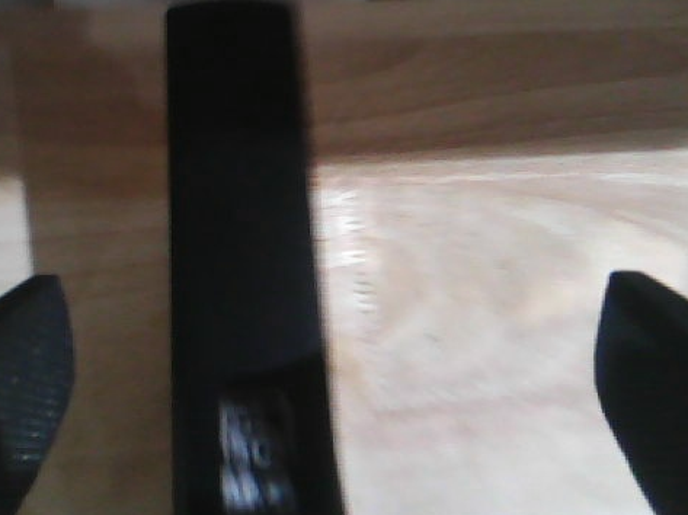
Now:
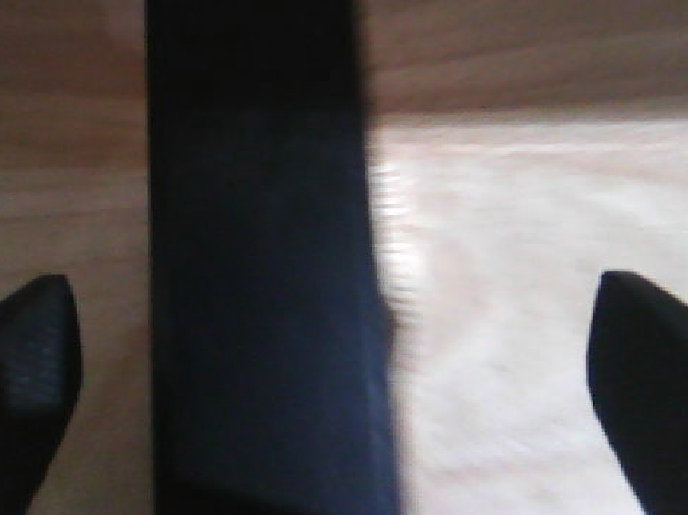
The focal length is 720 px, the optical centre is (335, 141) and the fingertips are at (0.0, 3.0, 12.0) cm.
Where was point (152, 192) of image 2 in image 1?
[171, 214]
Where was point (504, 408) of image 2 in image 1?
[435, 367]
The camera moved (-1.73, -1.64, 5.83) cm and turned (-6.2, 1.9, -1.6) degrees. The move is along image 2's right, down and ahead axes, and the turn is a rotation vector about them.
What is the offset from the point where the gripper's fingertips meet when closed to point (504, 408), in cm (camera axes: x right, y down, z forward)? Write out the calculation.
Same point in image 1: (435, 367)
Lens distortion: small
With the camera's turn undone = (435, 367) rotated by (6.2, -1.9, 1.6) degrees = (403, 285)
Shift in y = 285 - 408 = -123 px
Pixels from centre = 285 - 141 = 144 px
Depth = (focal length * move down - pixels from centre * move ahead) / shift = (720 * (-1.64) - 144 * 5.83) / (-123) = (-1180.8 - 839.52) / (-123) = -2020.32 / (-123) = 16.4 cm
Right of the camera = (x - centre x) * depth / focal length = (504 - 335) * 16.4 / 720 = 3.8 cm
Down from the camera = (y - centre y) * depth / focal length = (408 - 141) * 16.4 / 720 = 6.1 cm
From the fingertips = (right, down, depth) - fingertips = (3.8, 6.1, 16.4) - (0.0, 3.0, 12.0) = (3.8, 3.1, 4.4) cm
Would the fingertips close on that exact spot? no
